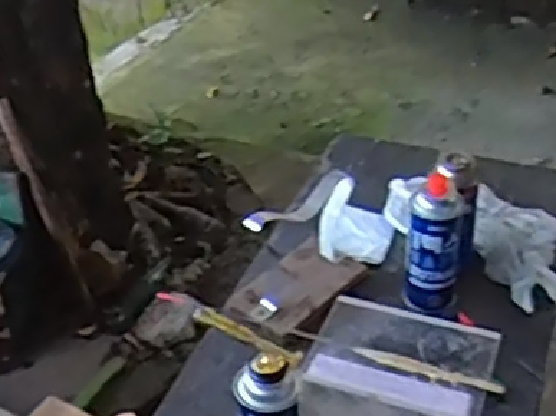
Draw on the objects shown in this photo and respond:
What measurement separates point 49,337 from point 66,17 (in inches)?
24.33

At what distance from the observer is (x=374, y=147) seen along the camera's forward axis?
4.640 feet

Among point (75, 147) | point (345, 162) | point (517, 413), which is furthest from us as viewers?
point (75, 147)

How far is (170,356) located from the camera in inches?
69.16

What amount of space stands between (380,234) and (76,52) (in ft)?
2.514

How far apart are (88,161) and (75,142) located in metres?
0.055

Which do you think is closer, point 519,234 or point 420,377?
point 420,377

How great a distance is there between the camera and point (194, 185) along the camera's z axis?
6.969ft

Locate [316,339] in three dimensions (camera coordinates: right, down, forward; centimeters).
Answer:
(3.6, 12.1, 82.5)

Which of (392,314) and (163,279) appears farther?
(163,279)

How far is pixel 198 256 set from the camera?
1.915 m

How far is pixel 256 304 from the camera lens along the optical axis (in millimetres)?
1137

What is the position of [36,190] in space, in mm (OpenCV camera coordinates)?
(-461, -34, 1671)

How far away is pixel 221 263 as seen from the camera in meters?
1.888

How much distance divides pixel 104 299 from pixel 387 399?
1.099 meters

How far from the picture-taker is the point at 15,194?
1.656 m

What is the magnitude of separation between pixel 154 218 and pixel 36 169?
0.387m

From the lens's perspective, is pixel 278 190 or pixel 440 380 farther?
pixel 278 190

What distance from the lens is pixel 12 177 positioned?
1655 millimetres

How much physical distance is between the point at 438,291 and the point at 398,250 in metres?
0.119

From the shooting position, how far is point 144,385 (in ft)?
5.504

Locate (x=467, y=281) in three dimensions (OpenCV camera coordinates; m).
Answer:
(0.257, 0.100, 1.214)

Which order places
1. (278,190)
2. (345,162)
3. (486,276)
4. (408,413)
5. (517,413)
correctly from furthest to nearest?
(278,190)
(345,162)
(486,276)
(517,413)
(408,413)
